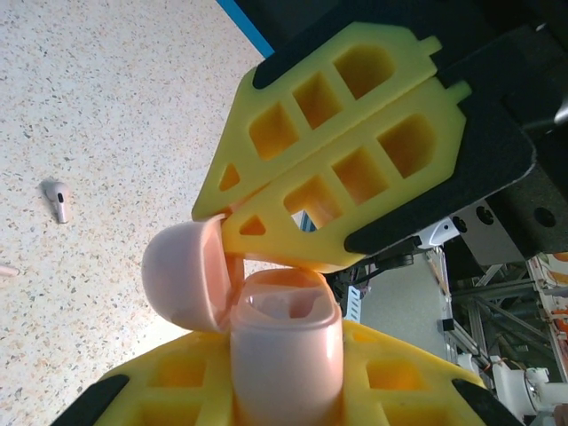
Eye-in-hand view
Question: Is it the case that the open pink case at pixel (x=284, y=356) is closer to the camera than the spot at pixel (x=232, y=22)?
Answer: Yes

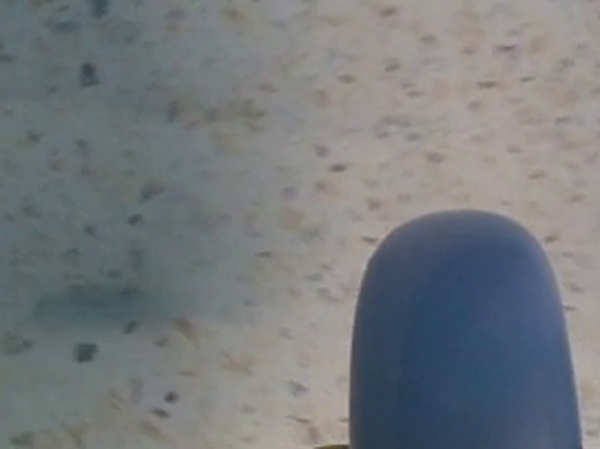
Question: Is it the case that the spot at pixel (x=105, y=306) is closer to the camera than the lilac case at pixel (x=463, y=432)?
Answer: No

